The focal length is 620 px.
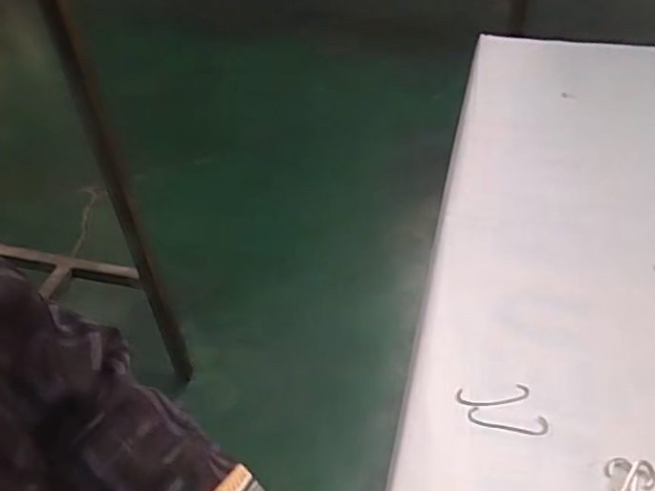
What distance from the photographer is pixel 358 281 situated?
1.878 m

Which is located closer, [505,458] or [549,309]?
[505,458]

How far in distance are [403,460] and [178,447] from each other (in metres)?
0.167

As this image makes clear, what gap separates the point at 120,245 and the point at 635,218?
5.928 feet

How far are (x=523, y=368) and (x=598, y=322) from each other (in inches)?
3.26

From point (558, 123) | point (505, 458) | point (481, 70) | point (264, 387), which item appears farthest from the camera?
point (264, 387)

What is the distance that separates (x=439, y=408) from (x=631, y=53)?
2.046 ft

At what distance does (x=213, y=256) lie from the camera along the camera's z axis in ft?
6.100

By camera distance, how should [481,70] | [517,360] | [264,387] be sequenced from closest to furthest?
[517,360]
[481,70]
[264,387]

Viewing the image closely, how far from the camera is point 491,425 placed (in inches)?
17.20

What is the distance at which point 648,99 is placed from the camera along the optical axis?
0.742 m

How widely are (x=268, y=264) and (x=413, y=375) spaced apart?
1.479 m

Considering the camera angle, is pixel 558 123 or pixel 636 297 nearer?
pixel 636 297

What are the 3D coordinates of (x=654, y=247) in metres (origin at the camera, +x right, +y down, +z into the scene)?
(0.296, 0.002, 0.564)

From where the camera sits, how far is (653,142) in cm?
67.8

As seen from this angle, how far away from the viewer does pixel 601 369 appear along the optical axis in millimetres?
468

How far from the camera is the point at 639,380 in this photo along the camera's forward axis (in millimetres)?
459

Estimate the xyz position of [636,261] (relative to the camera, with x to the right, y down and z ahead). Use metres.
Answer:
(0.273, 0.014, 0.551)

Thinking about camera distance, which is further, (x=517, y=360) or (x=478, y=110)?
(x=478, y=110)

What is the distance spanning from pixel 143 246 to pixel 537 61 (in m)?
0.746

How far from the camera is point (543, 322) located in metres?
0.504

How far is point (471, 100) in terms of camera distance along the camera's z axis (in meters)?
0.750

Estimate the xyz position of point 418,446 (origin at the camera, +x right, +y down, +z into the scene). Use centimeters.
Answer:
(6.3, 13.9, 42.6)
